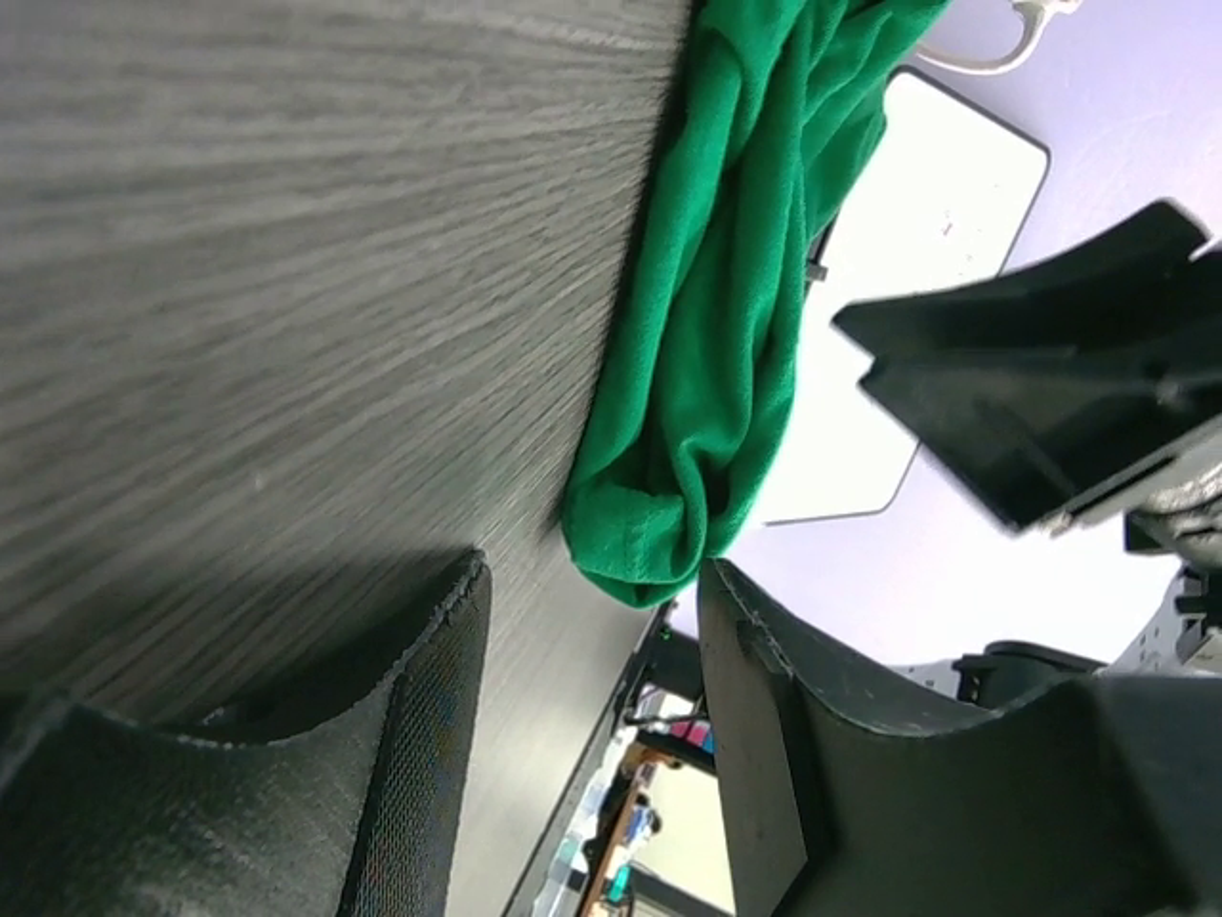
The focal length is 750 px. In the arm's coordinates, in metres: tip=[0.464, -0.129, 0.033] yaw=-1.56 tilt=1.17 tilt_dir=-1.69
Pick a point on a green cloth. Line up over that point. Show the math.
Green cloth: pixel (787, 75)
Where the gripper would land: (497, 516)
Error right in the picture ≈ 0.102 m
Error up in the picture ≈ 0.046 m
Picture right, in the arm's axes = (cos(yaw), sin(yaw)) = (cos(-1.56), sin(-1.56)) = (0.011, -1.000)
Picture up, in the arm's axes = (-sin(yaw), cos(yaw)) = (1.000, 0.011)
Move = error right * picture right + error up * picture up = 0.102 * (0.011, -1.000) + 0.046 * (1.000, 0.011) = (0.047, -0.101) m
Target = tip + move = (0.464, -0.129) + (0.047, -0.101) = (0.511, -0.230) m
Length of the move = sqrt(0.047^2 + (-0.101)^2) = 0.111 m
Lined up before moving (within 0.02 m)? 0.111 >= 0.02, so no
